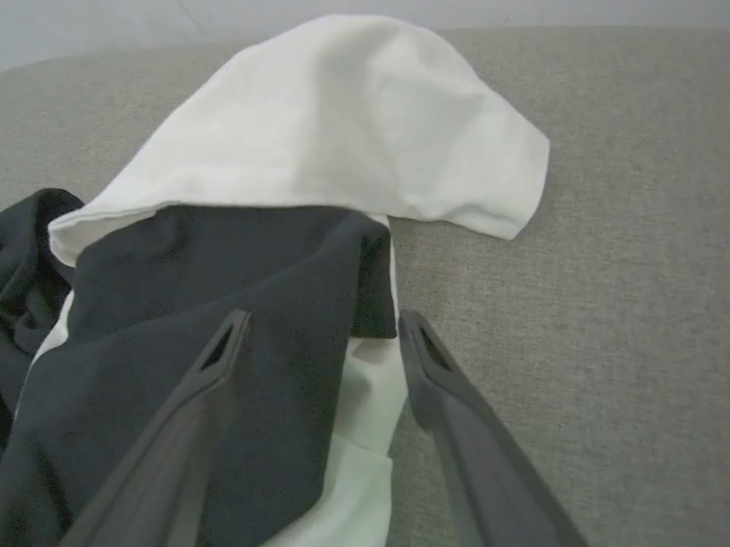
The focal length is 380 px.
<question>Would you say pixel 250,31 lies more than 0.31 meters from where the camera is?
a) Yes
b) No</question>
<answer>a</answer>
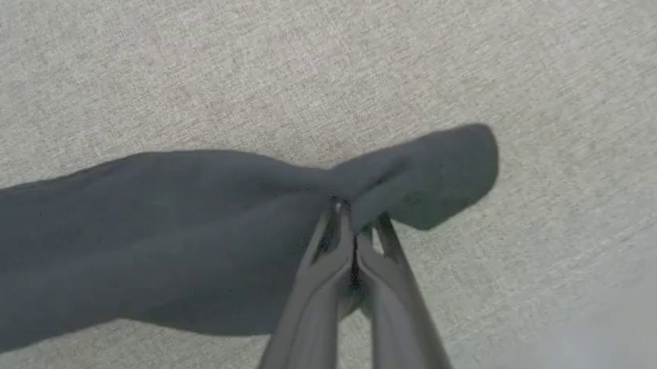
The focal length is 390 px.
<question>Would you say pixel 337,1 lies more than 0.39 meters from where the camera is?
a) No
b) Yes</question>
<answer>a</answer>
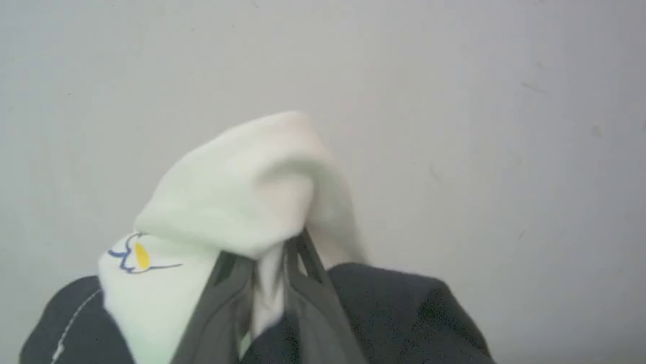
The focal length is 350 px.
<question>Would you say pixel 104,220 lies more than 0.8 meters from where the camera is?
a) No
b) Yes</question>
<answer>a</answer>
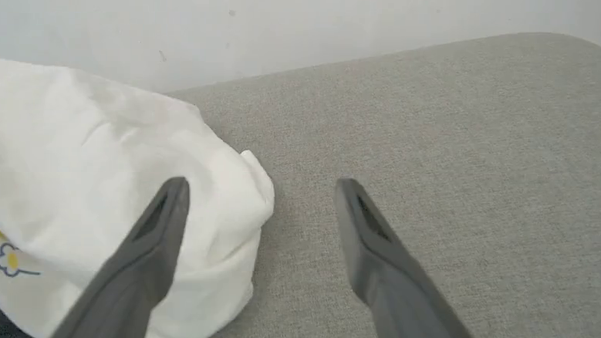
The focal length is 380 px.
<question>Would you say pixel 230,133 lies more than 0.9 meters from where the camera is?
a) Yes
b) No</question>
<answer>b</answer>
